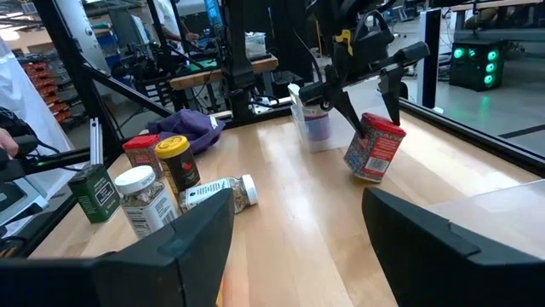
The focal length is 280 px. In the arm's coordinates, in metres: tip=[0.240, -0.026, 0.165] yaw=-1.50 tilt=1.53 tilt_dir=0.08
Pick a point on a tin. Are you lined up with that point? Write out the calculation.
Tin: at (374, 147)
Spot straight below the gripper: below the picture
Gap right in the picture: about 0.116 m
Gap up in the picture: about 0.271 m
Picture right, in the arm's axes = (cos(yaw), sin(yaw)) = (cos(-1.50), sin(-1.50)) = (0.071, -0.997)
Picture up, in the arm's axes = (-sin(yaw), cos(yaw)) = (0.997, 0.071)
Move = gap right * picture right + gap up * picture up = 0.116 * (0.071, -0.997) + 0.271 * (0.997, 0.071) = (0.278, -0.096) m
New position = tip + move = (0.240, -0.026) + (0.278, -0.096) = (0.518, -0.122) m
Distance to move = sqrt(0.278^2 + (-0.096)^2) = 0.294 m
Lined up (within 0.02 m)? 0.294 >= 0.02, so no
